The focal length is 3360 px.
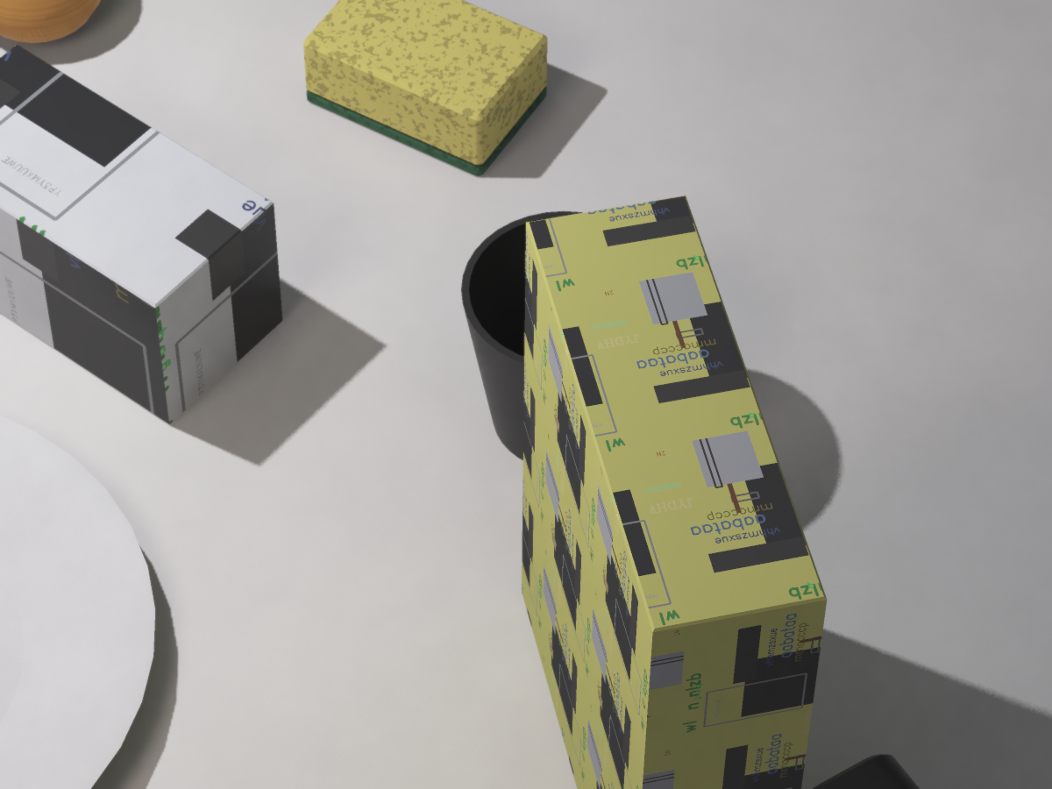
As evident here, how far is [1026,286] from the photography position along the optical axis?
1.388m

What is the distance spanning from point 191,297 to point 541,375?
20.7 centimetres

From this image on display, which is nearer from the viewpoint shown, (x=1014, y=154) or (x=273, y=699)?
(x=273, y=699)

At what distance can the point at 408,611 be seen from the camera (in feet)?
4.212

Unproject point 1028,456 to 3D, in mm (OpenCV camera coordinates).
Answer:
(199, 25, 1333)

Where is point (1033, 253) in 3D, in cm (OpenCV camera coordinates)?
(21.1, -5.9, 139.9)

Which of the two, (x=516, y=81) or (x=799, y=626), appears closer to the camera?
(x=799, y=626)

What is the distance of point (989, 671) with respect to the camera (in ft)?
4.162

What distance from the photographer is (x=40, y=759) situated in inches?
48.31

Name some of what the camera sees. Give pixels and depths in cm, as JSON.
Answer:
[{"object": "box", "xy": [126, 243], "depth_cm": 130.1}]

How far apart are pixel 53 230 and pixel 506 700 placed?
0.255m

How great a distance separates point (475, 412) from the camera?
134.4 cm

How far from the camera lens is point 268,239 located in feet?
4.354

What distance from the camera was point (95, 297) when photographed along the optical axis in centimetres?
130.8

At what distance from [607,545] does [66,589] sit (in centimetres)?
28.6

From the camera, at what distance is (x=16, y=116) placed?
1.342 metres

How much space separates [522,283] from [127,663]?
8.60 inches
